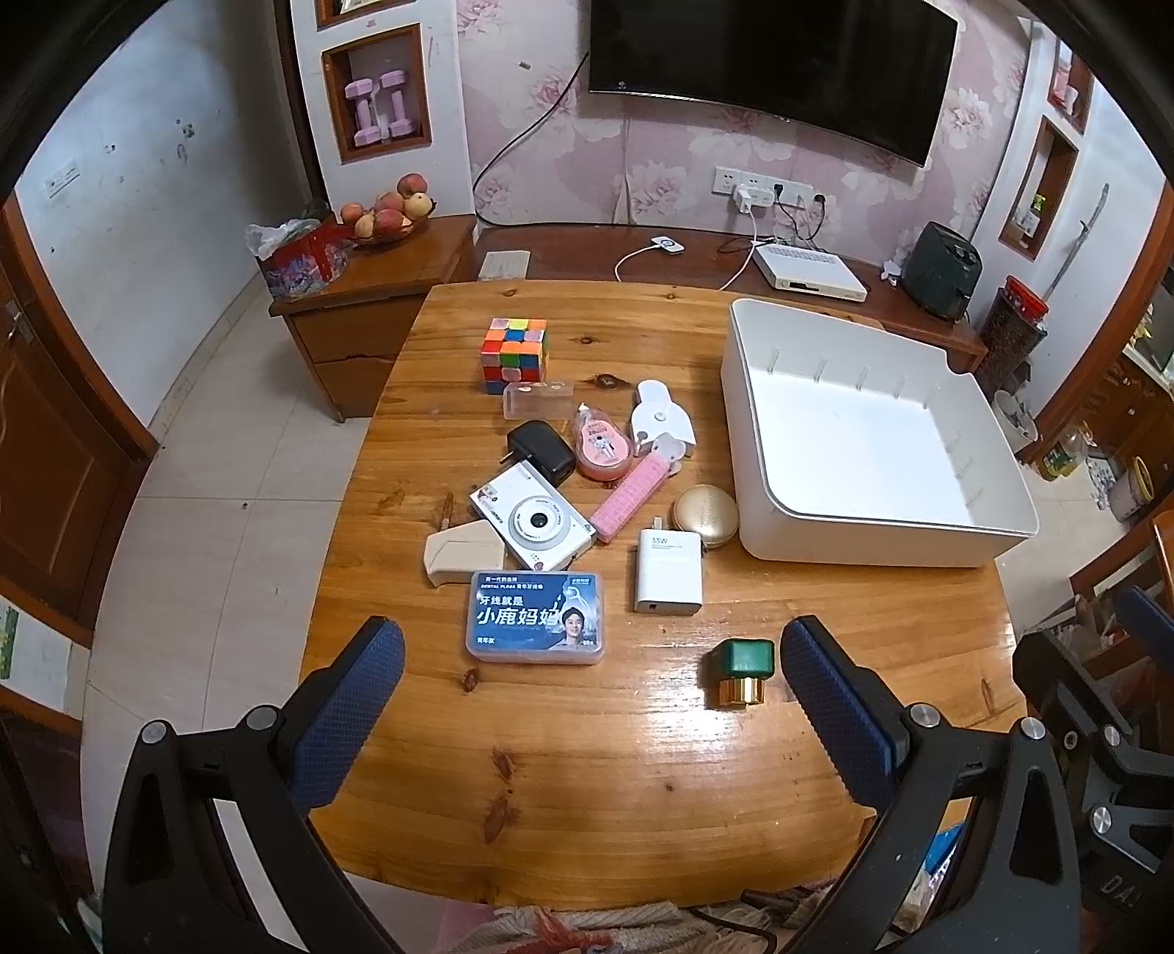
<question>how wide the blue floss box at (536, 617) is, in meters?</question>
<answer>roughly 0.061 m</answer>
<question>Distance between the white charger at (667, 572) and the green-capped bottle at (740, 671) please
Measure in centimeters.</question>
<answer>The distance is about 8.5 cm.</answer>
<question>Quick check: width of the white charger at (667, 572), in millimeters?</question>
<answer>It measures about 48 mm.</answer>
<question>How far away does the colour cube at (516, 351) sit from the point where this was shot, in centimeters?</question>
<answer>Somewhere near 38.2 cm.</answer>
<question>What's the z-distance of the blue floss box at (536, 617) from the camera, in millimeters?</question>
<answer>277 mm from the camera.</answer>
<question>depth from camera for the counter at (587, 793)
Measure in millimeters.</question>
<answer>244 mm.</answer>
